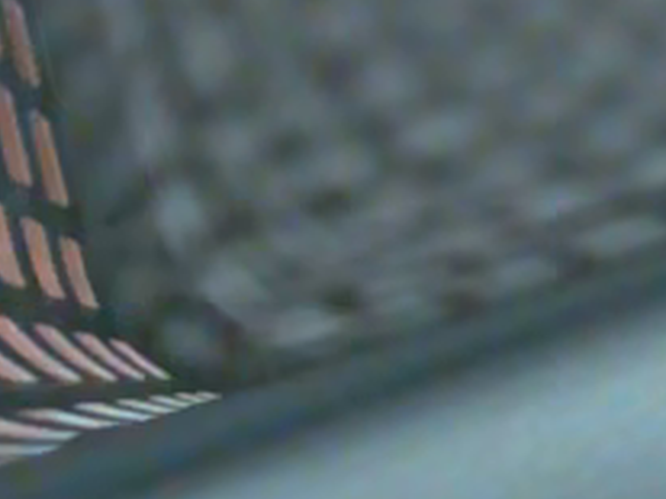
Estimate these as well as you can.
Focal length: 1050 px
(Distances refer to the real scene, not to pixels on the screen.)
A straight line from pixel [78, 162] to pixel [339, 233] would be 75 mm long.
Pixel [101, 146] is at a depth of 315 mm.
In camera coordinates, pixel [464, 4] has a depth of 323 mm.
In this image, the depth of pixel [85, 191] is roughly 311 mm.
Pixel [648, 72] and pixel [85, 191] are 170 mm apart.
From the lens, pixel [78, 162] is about 314 mm away.
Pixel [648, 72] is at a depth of 316 mm.
